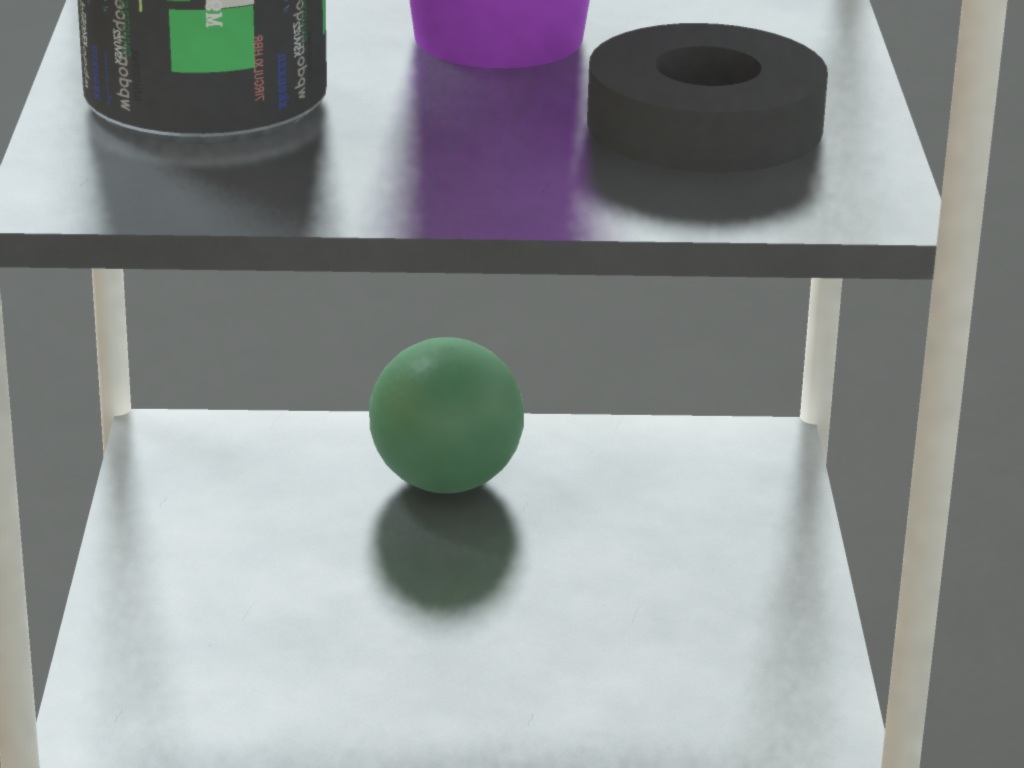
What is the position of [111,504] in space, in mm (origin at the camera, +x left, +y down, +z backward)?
(145, 44, -959)

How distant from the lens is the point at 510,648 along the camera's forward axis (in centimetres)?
88.3

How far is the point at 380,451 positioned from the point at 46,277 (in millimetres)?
653

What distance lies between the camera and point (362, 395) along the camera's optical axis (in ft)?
4.729

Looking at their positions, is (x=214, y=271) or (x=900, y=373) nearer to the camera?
(x=900, y=373)

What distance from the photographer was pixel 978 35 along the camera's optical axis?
0.694 m

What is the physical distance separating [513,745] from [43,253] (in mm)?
225

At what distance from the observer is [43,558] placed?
1.291 m

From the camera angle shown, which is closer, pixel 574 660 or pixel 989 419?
pixel 574 660

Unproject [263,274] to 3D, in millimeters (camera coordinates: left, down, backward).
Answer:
(148, -65, -1570)

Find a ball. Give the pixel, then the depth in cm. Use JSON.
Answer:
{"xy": [446, 415], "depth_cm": 93.5}

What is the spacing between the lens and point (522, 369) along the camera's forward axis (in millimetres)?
1471

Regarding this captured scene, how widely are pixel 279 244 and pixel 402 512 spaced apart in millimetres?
246

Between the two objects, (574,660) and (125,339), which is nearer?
(574,660)

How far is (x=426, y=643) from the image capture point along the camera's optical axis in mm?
884

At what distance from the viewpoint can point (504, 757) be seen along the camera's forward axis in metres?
0.830

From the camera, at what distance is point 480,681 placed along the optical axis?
866 mm

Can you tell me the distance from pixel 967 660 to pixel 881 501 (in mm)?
144
